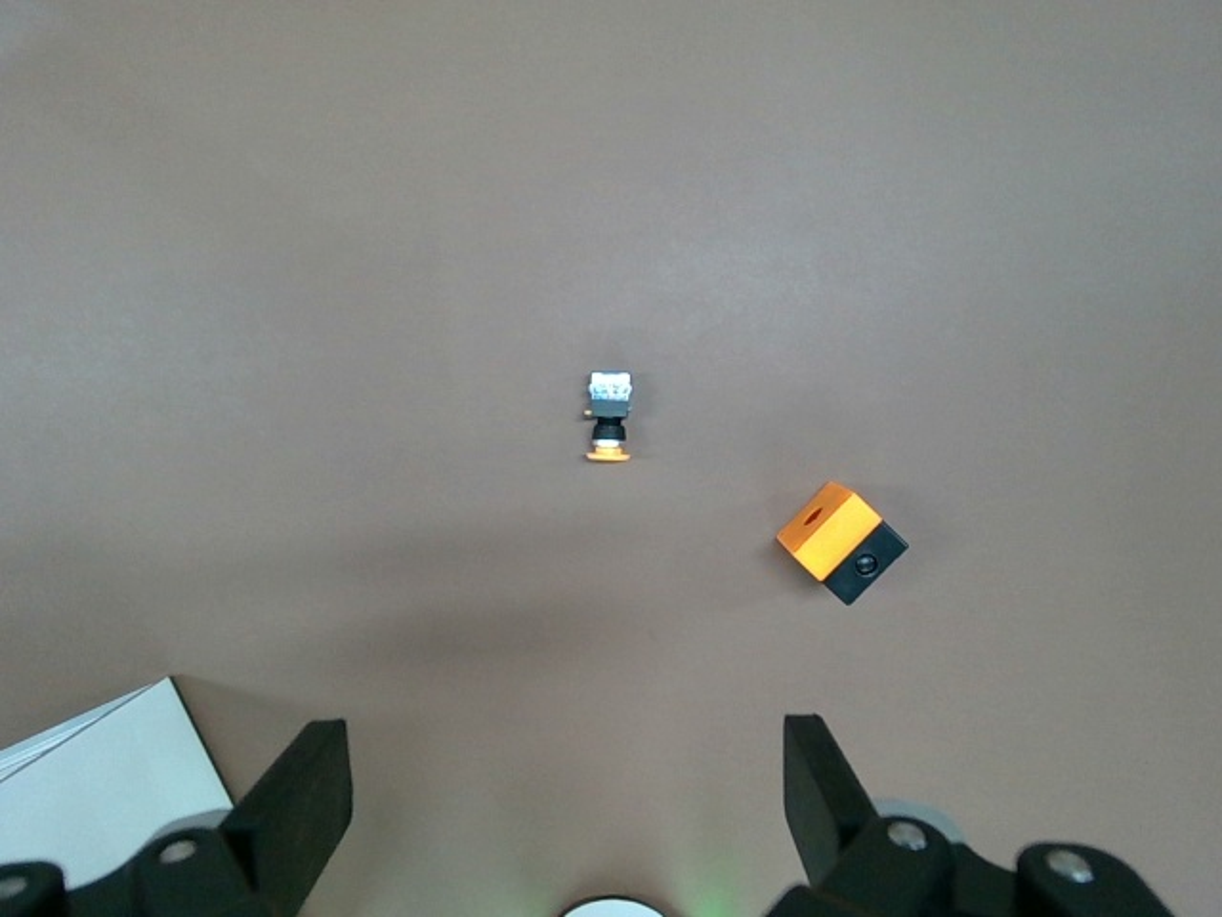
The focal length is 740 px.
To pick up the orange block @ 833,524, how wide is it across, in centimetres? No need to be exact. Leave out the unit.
7
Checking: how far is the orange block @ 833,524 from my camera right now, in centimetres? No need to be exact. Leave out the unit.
59
